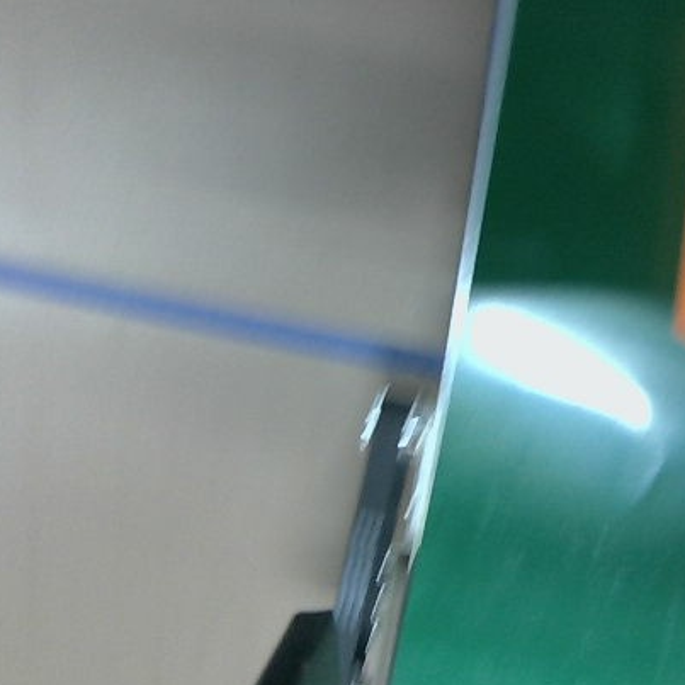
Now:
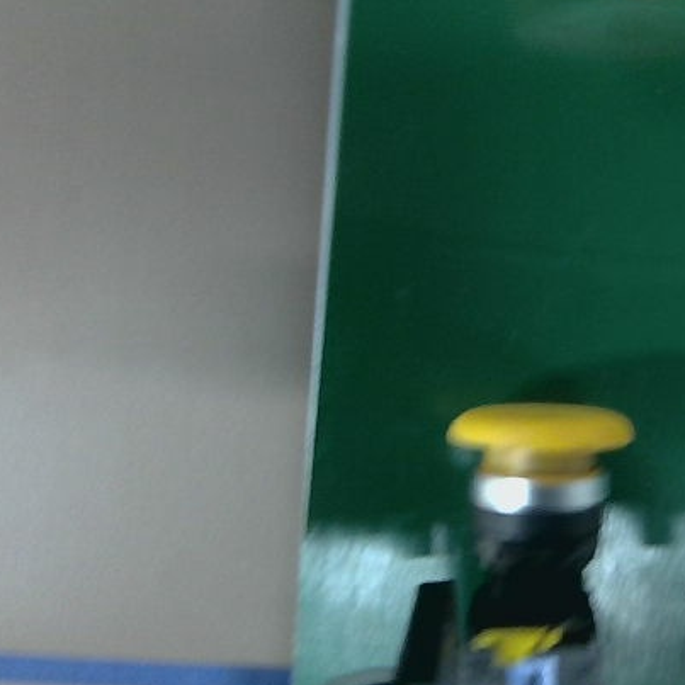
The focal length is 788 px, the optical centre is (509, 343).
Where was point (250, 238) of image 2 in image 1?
[383, 8]
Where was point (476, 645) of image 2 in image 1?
moved
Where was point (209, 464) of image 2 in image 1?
[331, 224]
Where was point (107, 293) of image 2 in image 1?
[247, 50]
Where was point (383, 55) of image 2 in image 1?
out of view
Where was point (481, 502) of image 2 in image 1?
moved
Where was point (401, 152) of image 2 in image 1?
out of view
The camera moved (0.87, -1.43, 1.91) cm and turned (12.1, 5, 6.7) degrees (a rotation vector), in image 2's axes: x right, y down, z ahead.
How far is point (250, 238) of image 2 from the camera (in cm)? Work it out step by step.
Same point in image 1: (383, 8)
Lens distortion: small
Corrected for the turn = (383, 8) rotated by (-12.1, -5, -6.7) degrees = (294, 206)
Disparity in x = 294 - 250 = 44 px
Pixels from centre = 294 - 509 = -215 px
Depth = (focal length · move right - pixels from centre · move ahead) / disparity = (788 · 0.87 - (-215) · 1.91) / 44 = (685.56 - (-410.65)) / 44 = 1096.21 / 44 = 24.9 cm
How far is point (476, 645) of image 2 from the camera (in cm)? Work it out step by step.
Same point in image 1: it moved, so can't triangulate
Estimated depth ≈ 16.6 cm
